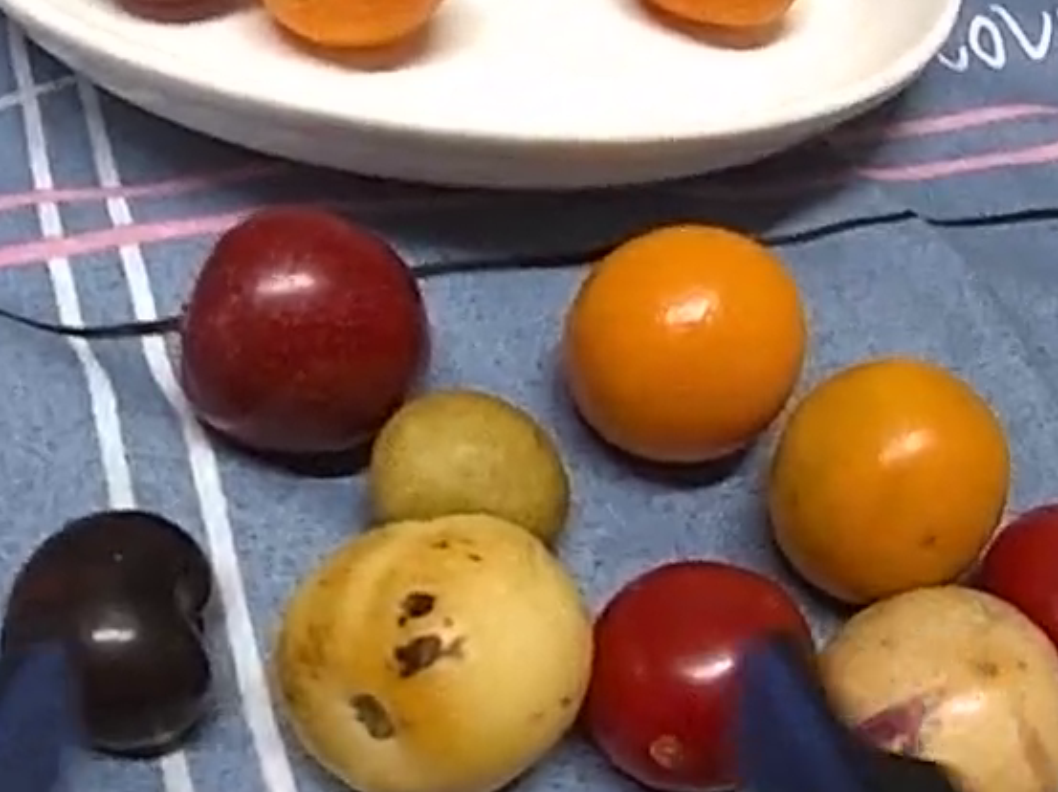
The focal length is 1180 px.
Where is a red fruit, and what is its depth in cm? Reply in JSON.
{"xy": [307, 328], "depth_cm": 16.5}
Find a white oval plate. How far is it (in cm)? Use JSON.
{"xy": [542, 77], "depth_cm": 25.1}
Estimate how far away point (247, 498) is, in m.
0.18
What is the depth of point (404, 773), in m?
0.13
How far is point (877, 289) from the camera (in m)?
0.21
